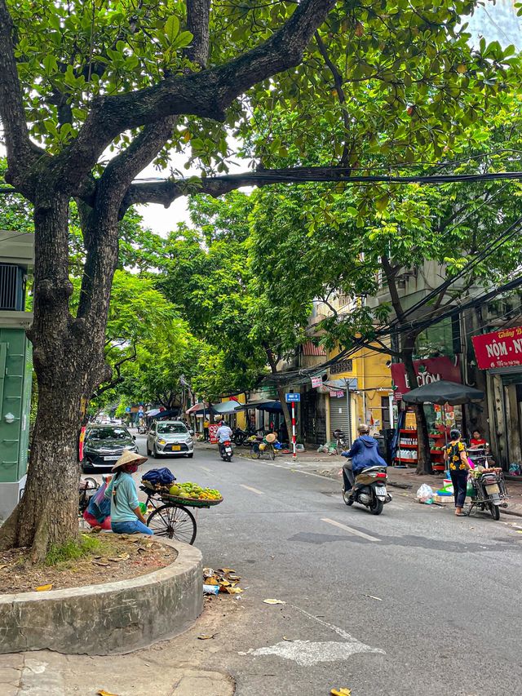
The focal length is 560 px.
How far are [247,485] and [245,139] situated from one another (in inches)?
344

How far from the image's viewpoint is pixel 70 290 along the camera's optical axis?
536 cm

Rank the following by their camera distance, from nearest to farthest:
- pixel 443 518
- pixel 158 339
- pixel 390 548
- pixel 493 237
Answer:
pixel 390 548 → pixel 443 518 → pixel 493 237 → pixel 158 339

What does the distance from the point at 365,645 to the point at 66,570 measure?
2.53 m

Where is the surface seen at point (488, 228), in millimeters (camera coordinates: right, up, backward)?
(5808, 3034, -14336)

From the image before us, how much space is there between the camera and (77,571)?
4.78m

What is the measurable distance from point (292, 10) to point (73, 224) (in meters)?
10.8

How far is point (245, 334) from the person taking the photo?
25344mm

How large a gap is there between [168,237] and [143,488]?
19.8m

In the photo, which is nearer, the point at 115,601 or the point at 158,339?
the point at 115,601

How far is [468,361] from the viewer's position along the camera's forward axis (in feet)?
55.3

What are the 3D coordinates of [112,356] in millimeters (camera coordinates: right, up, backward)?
(-5446, -330, -20703)

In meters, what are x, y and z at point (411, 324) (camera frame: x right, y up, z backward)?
(4.04, 0.64, -15.12)

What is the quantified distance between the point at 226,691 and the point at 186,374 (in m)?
37.4

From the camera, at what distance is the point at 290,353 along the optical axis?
28703 millimetres

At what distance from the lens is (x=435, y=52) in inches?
277

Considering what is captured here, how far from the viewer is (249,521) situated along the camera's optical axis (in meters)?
9.76

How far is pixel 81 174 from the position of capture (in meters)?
5.43

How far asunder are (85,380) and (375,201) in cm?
449

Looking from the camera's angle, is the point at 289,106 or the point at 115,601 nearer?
the point at 115,601

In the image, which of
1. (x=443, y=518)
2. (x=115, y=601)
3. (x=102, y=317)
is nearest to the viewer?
(x=115, y=601)

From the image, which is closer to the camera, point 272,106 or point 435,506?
point 272,106

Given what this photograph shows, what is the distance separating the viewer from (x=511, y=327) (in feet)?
49.4
